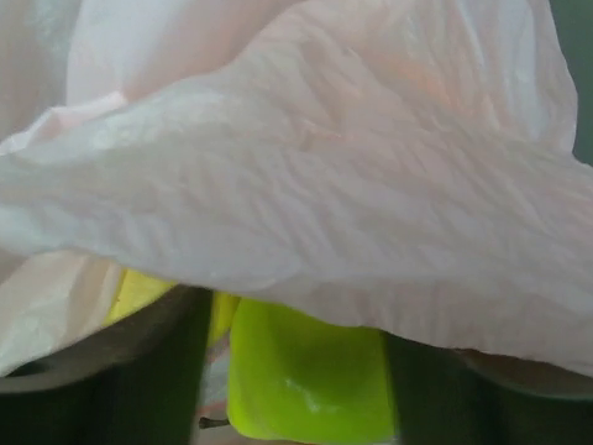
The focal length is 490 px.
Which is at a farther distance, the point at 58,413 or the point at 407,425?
the point at 407,425

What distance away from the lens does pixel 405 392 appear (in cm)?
11.5

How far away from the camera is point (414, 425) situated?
10.7 cm

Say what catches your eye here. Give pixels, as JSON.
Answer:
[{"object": "lime-green fruit", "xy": [309, 376]}, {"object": "plastic bag", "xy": [321, 158]}]

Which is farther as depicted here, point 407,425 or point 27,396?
point 407,425

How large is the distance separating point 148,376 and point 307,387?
0.196 feet

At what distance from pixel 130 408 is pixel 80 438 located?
1.8 cm

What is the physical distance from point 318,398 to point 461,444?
6.5cm

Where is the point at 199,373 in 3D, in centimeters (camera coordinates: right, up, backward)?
(-2.5, -4.0, -12.9)

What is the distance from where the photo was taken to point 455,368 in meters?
0.08

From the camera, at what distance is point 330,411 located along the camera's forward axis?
13.6cm

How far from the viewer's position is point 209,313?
140 mm

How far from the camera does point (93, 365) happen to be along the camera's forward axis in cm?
7.7

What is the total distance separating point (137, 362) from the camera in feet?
0.27

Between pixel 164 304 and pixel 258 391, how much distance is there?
0.05 metres

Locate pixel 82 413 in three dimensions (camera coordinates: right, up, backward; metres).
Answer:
(-0.027, -0.024, -0.062)

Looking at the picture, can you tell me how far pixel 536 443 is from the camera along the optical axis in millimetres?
53
